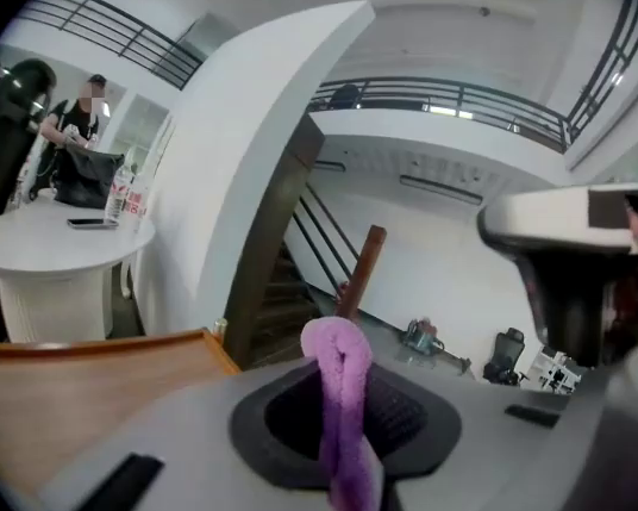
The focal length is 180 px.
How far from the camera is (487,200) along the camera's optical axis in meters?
1.937

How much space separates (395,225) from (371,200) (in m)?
0.600

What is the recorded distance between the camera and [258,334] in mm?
1153

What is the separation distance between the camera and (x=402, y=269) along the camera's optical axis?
8.263 feet

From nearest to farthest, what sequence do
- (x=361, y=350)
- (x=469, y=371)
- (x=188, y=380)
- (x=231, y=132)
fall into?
(x=361, y=350), (x=188, y=380), (x=231, y=132), (x=469, y=371)

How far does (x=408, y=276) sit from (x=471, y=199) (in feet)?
4.536

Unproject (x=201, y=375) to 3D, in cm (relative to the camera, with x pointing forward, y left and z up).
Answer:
(21.2, 18.0, -17.4)

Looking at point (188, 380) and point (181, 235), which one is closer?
point (188, 380)

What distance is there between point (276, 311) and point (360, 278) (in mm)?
781

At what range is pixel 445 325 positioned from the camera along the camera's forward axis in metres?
2.090

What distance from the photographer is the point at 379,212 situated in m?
2.802

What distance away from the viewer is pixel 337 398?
7.8 centimetres

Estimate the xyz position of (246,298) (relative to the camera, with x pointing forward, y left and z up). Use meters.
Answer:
(0.535, 0.226, -0.131)

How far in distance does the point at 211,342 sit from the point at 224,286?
21.2cm

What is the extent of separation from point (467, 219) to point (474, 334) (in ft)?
5.608

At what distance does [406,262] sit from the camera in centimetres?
250.8

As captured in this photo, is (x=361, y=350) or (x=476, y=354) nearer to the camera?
(x=361, y=350)

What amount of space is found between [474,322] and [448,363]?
2.384ft

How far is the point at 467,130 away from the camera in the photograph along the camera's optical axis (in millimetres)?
1228

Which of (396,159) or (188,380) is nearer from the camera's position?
(188,380)

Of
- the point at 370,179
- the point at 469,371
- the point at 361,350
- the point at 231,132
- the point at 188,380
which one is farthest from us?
the point at 370,179

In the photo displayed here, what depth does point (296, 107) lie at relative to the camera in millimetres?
438

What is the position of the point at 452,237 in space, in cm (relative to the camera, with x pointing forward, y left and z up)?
(222.4, -195.9, 29.7)
